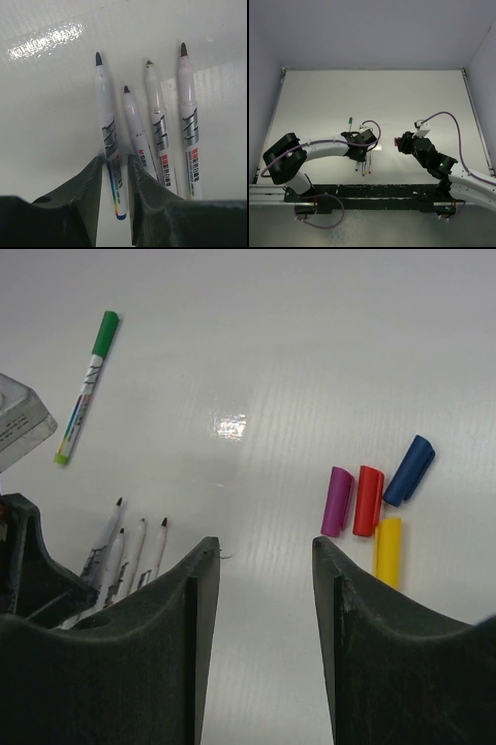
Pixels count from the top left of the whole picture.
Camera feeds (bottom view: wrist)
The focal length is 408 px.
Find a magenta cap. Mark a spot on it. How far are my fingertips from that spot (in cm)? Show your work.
Where the fingertips would meet: pixel (265, 546), depth: about 15.0 cm
Magenta cap: pixel (337, 501), depth: about 24.1 cm
Forward = object depth - fingertip depth = 24.1 - 15.0 = 9.1 cm
Right of the fingertips: about 4.2 cm
Down from the fingertips: about -1.6 cm
Straight-line distance = sqrt(forward^2 + right^2 + down^2) = sqrt(9.1^2 + 4.2^2 + (-1.6)^2) = 10.1 cm
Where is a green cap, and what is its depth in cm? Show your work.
Location: (106, 335)
Edge pixels: (98, 355), (113, 312)
Size in pixels = sqrt((113 - 98)^2 + (355 - 312)^2) = 46 px
Real size: about 4.1 cm
Distance = focal length * real size / size in pixels = 408 * 4.1 / 46 = 36.4 cm
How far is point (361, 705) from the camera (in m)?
0.070
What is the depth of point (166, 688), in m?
0.071
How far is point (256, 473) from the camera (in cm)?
27.6
